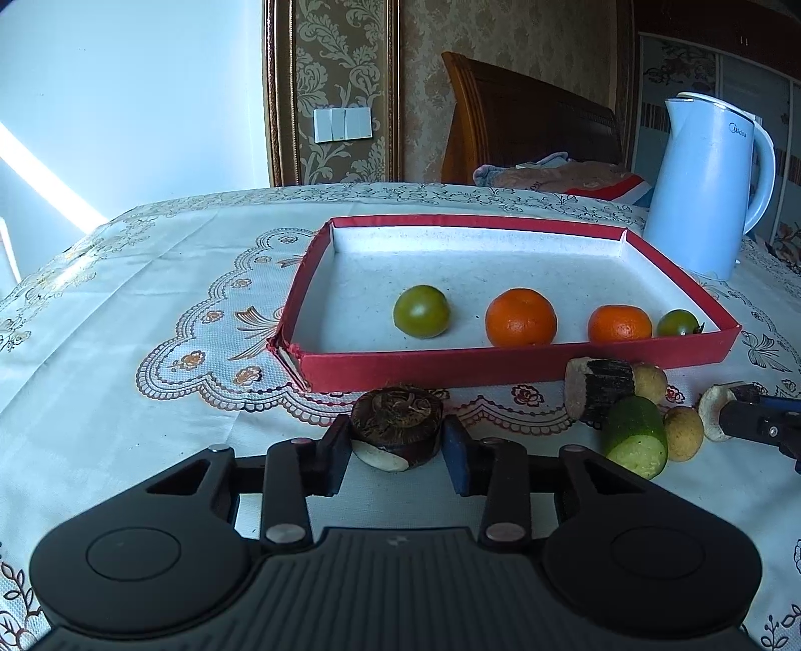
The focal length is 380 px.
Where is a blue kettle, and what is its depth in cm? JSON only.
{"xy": [702, 213], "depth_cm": 33.1}
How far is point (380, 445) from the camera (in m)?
0.14
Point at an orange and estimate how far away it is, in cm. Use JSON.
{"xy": [521, 317], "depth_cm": 20.5}
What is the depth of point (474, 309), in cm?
26.8
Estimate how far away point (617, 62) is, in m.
1.82
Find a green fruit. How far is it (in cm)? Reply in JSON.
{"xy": [421, 313], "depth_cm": 22.0}
